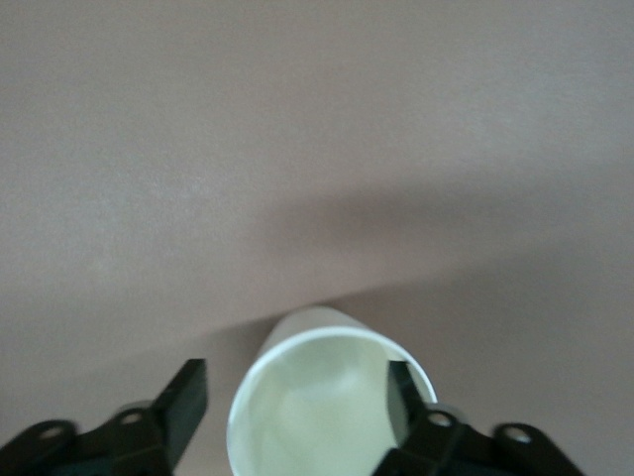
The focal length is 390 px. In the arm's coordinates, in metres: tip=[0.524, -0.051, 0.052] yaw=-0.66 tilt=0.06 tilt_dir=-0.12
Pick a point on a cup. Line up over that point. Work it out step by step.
Cup: pixel (309, 416)
Spot straight below the gripper: (297, 349)
Error right in the picture ≈ 0.006 m
Error up in the picture ≈ -0.028 m
Picture right, in the arm's axes = (cos(yaw), sin(yaw)) = (cos(-0.66), sin(-0.66)) = (0.790, -0.613)
Picture up, in the arm's axes = (-sin(yaw), cos(yaw)) = (0.613, 0.790)
Move = error right · picture right + error up · picture up = 0.006 · (0.790, -0.613) + (-0.028) · (0.613, 0.790) = (-0.012, -0.026) m
Target = tip + move = (0.524, -0.051) + (-0.012, -0.026) = (0.512, -0.077) m
Length of the move = √((-0.012)² + (-0.026)²) = 0.029 m
Lined up to begin with (within 0.02 m)? 0.029 ≥ 0.02, so no
